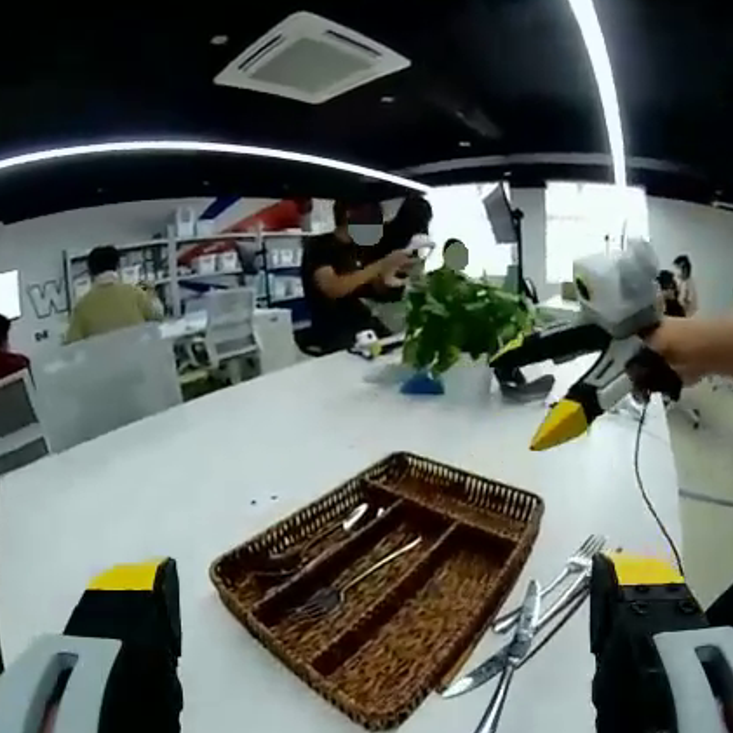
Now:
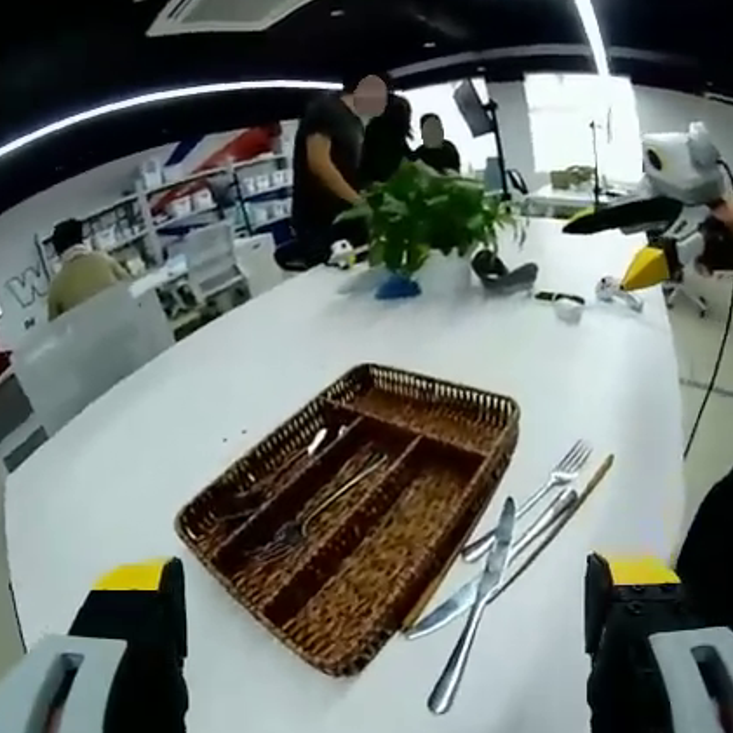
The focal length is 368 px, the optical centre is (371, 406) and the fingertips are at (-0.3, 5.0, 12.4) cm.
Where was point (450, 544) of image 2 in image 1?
[482, 618]
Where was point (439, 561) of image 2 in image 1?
[473, 632]
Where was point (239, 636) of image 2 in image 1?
[276, 685]
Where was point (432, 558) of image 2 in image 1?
[469, 629]
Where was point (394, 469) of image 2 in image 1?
[432, 550]
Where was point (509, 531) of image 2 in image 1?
[533, 608]
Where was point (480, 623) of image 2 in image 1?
[510, 685]
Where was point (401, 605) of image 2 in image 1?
[437, 668]
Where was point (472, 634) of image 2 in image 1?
[503, 694]
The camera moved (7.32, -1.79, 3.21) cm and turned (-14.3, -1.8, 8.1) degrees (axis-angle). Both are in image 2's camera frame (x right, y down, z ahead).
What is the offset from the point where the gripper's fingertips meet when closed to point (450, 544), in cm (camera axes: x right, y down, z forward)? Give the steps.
Match in image 1: (482, 618)
Lens distortion: too large to triangulate
Depth ≈ 31.5 cm
Right of the camera ≈ 7.2 cm
Down from the camera ≈ 12.6 cm
Offset = (right, down, depth) − fingertips = (7.2, 12.6, 31.5) − (-0.3, 5.0, 12.4) = (7.5, 7.6, 19.1) cm
Would closing now pinch that exact spot? no
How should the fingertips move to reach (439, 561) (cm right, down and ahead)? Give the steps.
Match in image 1: (473, 632)
Lens distortion: too large to triangulate
Depth ≈ 30.5 cm
Right of the camera ≈ 6.1 cm
Down from the camera ≈ 13.8 cm
Offset = (right, down, depth) − fingertips = (6.1, 13.8, 30.5) − (-0.3, 5.0, 12.4) = (6.4, 8.8, 18.1) cm
Would closing now pinch that exact spot? no
